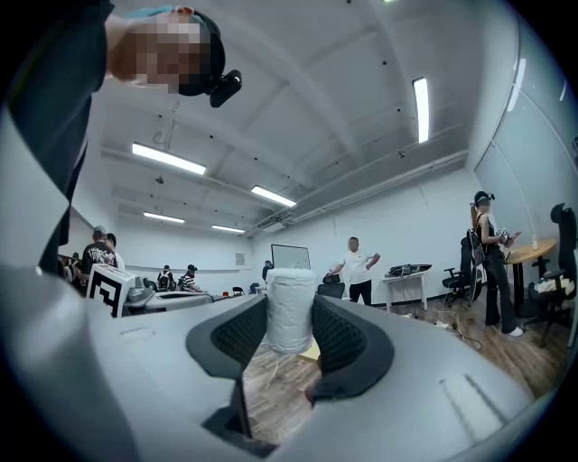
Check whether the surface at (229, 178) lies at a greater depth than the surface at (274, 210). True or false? False.
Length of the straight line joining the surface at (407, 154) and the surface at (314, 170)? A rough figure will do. Approx. 2.4 m.
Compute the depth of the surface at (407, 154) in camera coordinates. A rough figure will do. Approx. 2.4 m.
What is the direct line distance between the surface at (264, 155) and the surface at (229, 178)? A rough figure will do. Approx. 1.1 m.
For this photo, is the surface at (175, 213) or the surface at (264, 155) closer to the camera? The surface at (264, 155).
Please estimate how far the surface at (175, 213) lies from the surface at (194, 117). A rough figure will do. Approx. 3.5 m.
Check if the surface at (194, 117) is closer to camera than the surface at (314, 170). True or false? True.
